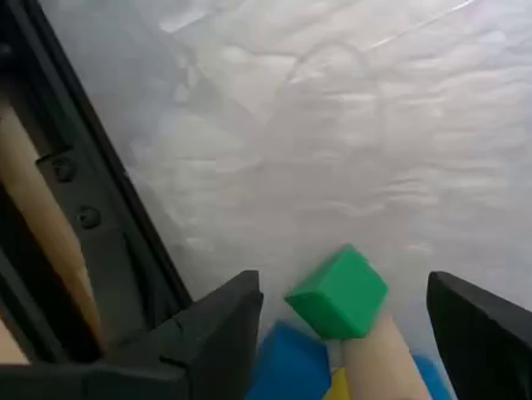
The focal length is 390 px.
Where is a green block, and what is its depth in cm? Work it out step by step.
Position in the image: (338, 290)
Endpoints: (312, 329), (373, 268)
Span in pixels = sqrt((373 - 312)^2 + (329 - 268)^2) = 86 px
Physical span ≈ 4.0 cm
Distance from the camera = focal length * physical span / span in pixels = 390 * 4.0 / 86 = 18.1 cm
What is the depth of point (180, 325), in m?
0.07
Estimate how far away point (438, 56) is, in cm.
16.2
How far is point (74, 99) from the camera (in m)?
0.15
